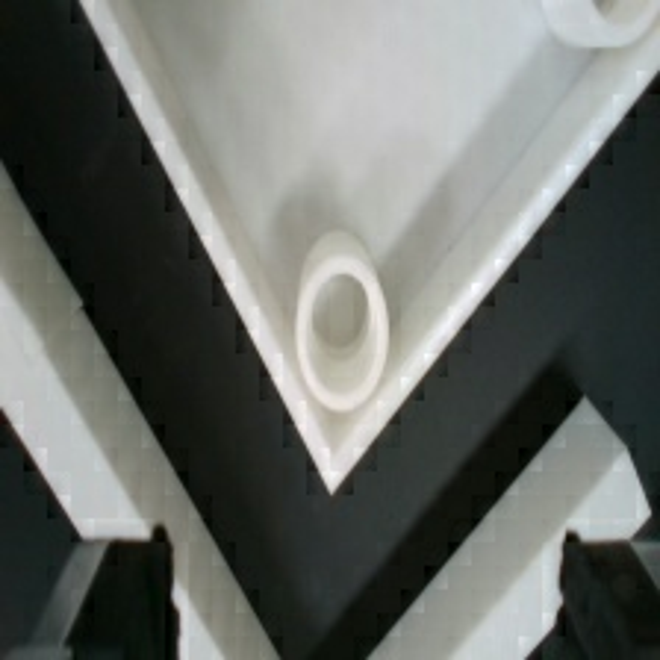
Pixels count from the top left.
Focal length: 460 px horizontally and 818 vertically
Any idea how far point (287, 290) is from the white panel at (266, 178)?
roughly 27 millimeters
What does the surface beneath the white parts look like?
Dark, nearly black, and smooth
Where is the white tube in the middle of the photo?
In the corner of the white tray-like piece
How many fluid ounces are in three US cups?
Three US cups equal 24 US fluid ounces.
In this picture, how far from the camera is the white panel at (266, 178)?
roughly 184 millimeters
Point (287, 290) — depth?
roughly 192 millimeters
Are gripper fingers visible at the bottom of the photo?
Yes, one on each side
